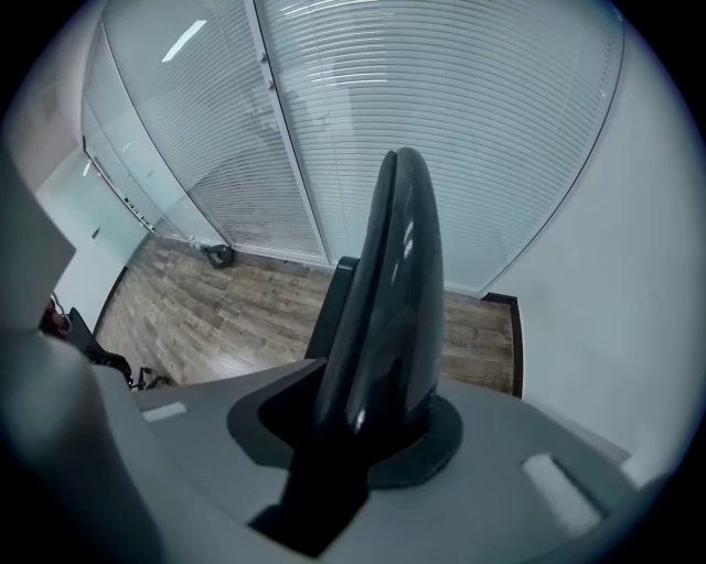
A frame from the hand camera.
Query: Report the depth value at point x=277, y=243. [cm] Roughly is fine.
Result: 122 cm
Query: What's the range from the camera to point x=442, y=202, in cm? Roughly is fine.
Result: 59 cm
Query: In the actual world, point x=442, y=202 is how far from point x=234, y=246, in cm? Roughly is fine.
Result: 170 cm
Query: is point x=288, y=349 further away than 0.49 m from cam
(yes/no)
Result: yes
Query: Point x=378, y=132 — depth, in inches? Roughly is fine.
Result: 18 in
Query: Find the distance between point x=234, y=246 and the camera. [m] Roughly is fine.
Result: 1.40 m
